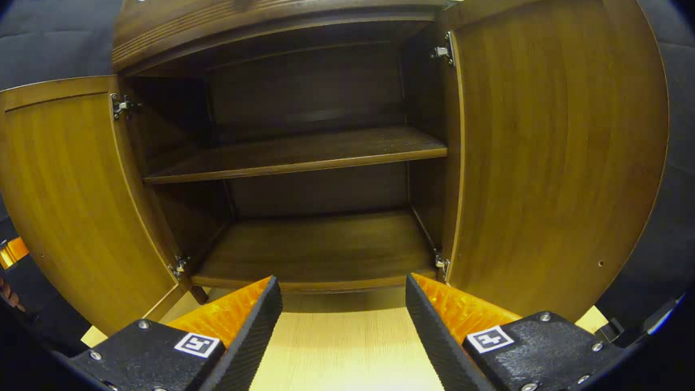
Is the spot at column 466, row 129 in excess of 13 cm from the lens?
A: Yes
B: No
Answer:
A: Yes
Find the depth of the spot at column 257, row 269.
A: 139.9 cm
B: 87.2 cm
C: 54.3 cm
Answer:
C: 54.3 cm
I need to know if the spot at column 267, row 22 is closer than 16 cm to the camera.
A: No
B: Yes
Answer:
A: No
Could you figure out which of the spot at column 265, row 187 and the spot at column 499, row 202 is farther away?
A: the spot at column 265, row 187
B: the spot at column 499, row 202
Answer:
A: the spot at column 265, row 187
how far the spot at column 499, row 202 from the spot at column 265, row 187
A: 62.6 cm
B: 135.4 cm
C: 292.6 cm
Answer:
A: 62.6 cm
Which is closer to the camera if you compare the spot at column 236, row 199 and the spot at column 170, row 329?
A: the spot at column 170, row 329
B: the spot at column 236, row 199
Answer:
A: the spot at column 170, row 329
Measure the straight-line distance from the spot at column 466, row 129 to the spot at column 170, row 329.
A: 36.3 cm
B: 67.6 cm
C: 10.4 cm
D: 19.4 cm
Answer:
A: 36.3 cm
Tell me the distance between the spot at column 267, row 22 and the spot at column 257, row 269.
A: 54.3 cm
B: 25.2 cm
Answer:
A: 54.3 cm
